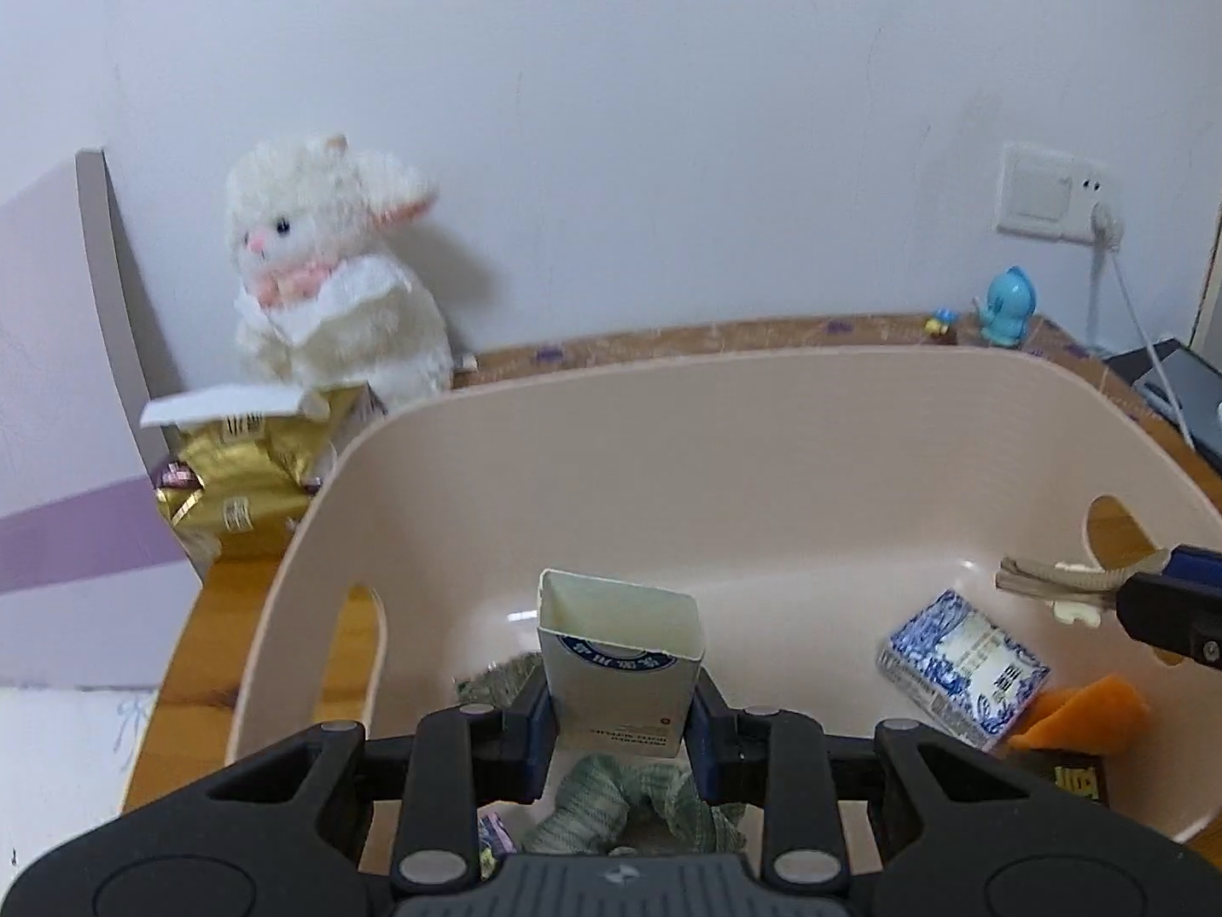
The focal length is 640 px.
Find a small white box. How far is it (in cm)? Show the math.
Pixel: (622, 648)
Edge pixels: (543, 656), (696, 677)
Size in pixels = √((696 − 543)² + (677 − 656)²) = 154 px
Real size ≈ 3.0 cm
Depth = focal length × real size / size in pixels = 640 × 3.0 / 154 = 12.5 cm
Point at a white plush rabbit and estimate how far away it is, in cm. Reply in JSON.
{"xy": [328, 308], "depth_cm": 35.1}
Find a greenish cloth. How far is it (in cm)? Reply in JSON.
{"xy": [603, 794], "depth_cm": 20.6}
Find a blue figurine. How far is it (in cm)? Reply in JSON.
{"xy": [1011, 300], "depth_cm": 45.4}
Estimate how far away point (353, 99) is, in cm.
37.1
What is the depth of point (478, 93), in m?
0.39
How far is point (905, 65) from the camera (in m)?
0.39
